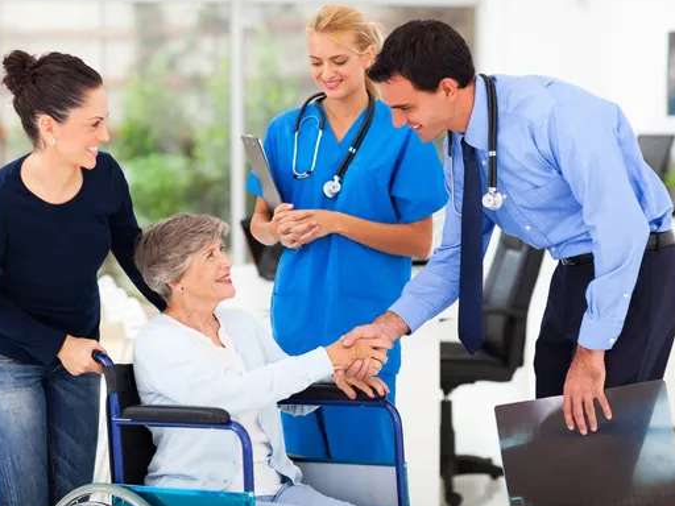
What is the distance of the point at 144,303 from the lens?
35.6 feet

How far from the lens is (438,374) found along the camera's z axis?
5.54m

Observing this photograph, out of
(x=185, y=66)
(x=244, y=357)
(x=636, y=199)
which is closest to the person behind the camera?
(x=636, y=199)

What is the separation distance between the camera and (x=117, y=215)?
387 cm

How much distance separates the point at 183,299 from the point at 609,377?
90 centimetres

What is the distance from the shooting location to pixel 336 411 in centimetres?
432

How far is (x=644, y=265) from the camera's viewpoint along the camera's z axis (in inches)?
136

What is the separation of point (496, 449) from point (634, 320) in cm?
418

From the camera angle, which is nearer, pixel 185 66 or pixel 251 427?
pixel 251 427

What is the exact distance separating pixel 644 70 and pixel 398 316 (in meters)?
5.52

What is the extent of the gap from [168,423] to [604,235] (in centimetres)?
86

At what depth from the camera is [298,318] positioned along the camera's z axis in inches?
171

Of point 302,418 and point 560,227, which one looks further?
point 302,418

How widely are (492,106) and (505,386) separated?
5.43 metres

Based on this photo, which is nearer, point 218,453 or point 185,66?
point 218,453

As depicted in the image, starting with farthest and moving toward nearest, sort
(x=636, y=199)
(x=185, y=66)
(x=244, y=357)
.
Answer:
(x=185, y=66) → (x=244, y=357) → (x=636, y=199)

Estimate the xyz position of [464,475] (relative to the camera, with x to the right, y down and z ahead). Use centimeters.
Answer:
(46, 80, 673)

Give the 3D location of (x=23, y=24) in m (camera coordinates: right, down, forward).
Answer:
(-1.74, -1.27, 10.34)

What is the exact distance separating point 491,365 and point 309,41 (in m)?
2.40

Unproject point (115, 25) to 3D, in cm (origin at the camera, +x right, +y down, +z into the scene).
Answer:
(-124, -126, 1037)

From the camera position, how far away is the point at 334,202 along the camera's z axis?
4293 millimetres

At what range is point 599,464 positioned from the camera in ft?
11.4

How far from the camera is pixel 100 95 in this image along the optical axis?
358 cm
